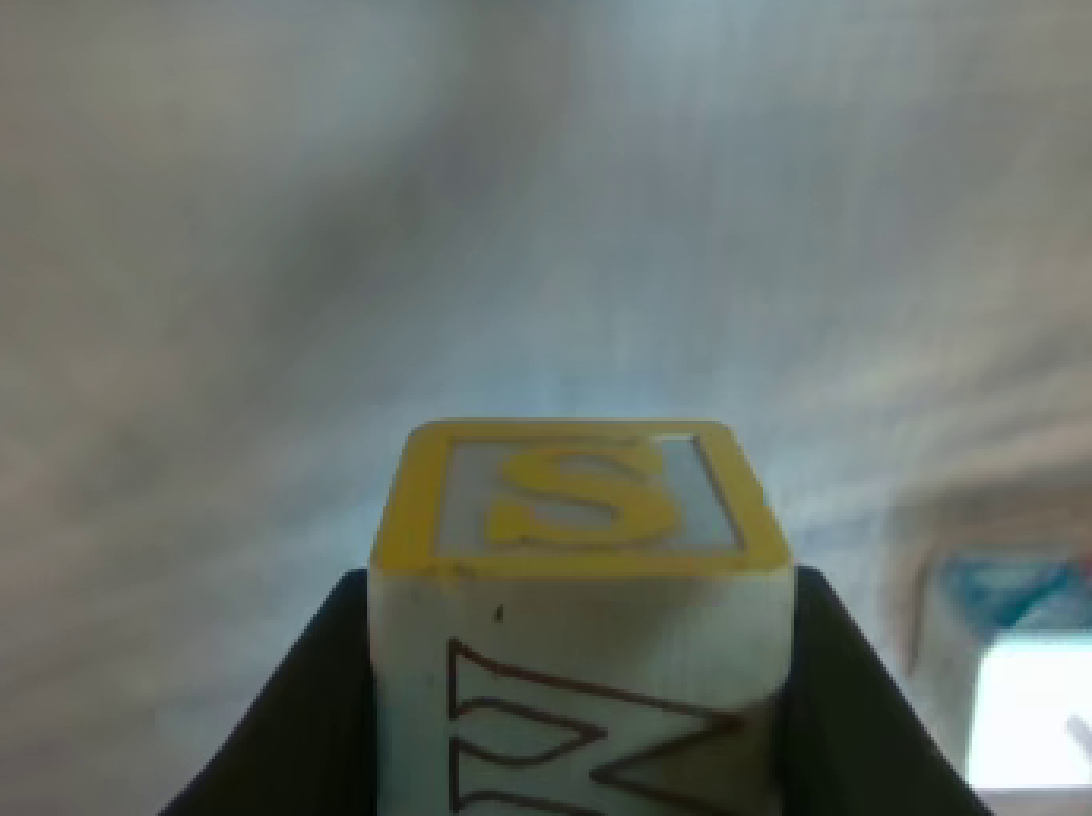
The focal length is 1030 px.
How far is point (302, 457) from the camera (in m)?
0.204
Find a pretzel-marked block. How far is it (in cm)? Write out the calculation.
Pixel: (577, 561)
Edges: (371, 627), (789, 627)
Size in pixels = 789 - 371 = 418 px
Physical size: about 3.1 cm
Distance = focal length * physical size / size in pixels = 1030 * 3.1 / 418 = 7.6 cm
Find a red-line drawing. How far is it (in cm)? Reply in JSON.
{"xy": [618, 770], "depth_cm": 7.7}
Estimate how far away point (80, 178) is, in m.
0.189
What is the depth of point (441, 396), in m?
0.201
